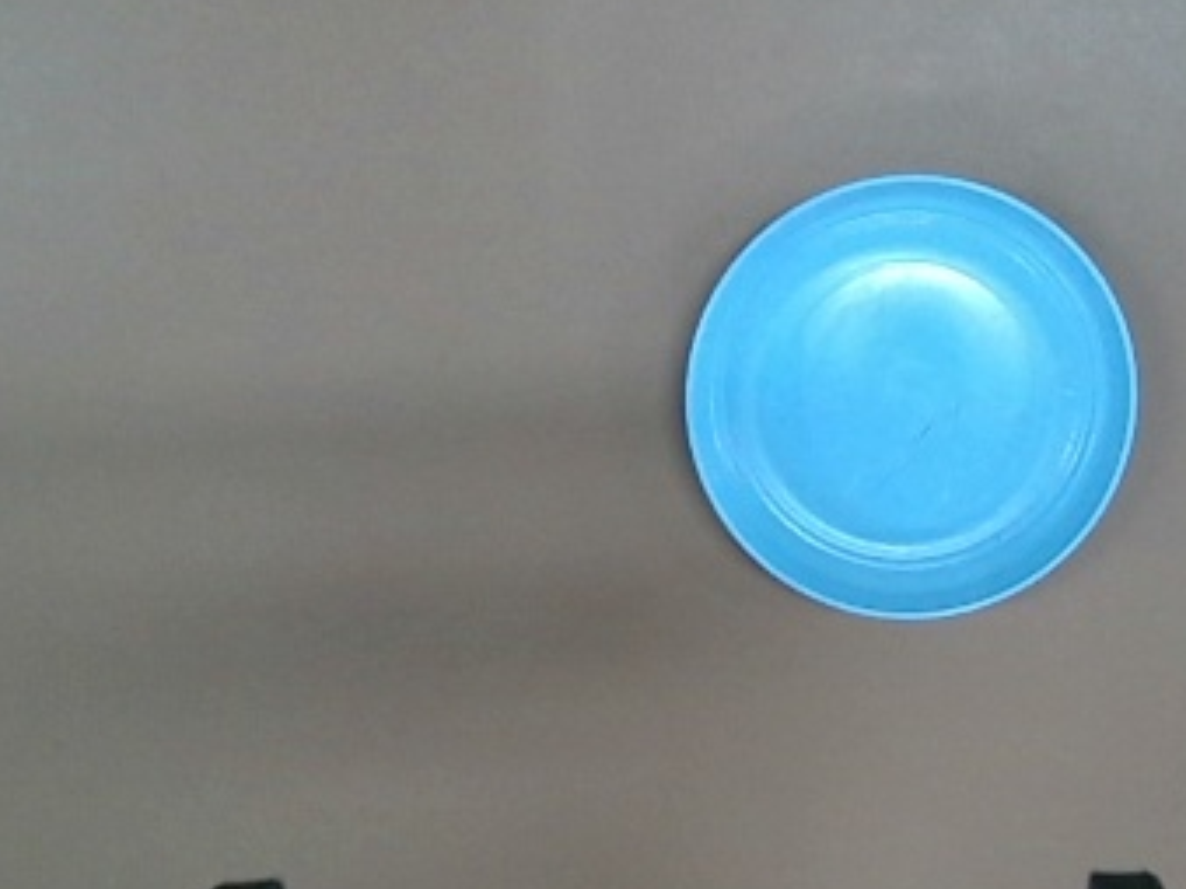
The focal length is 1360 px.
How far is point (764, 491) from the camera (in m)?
0.62
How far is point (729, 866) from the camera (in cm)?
65.8
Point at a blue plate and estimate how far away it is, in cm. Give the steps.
Location: (911, 400)
Endpoints: (683, 397), (1138, 397)
Size in pixels = 1138 - 683 = 455 px
Real size ≈ 20.0 cm
Depth = focal length * real size / size in pixels = 1360 * 20.0 / 455 = 59.8 cm
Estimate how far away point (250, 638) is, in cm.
64.4
